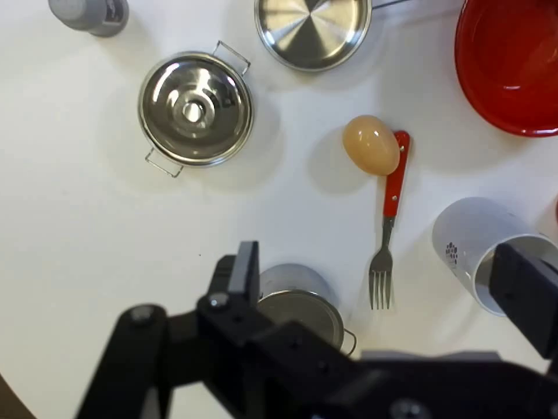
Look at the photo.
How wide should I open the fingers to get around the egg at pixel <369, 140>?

About 6.1cm

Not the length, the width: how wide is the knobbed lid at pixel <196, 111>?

About 9.8cm

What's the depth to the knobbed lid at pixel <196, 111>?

About 37.5cm

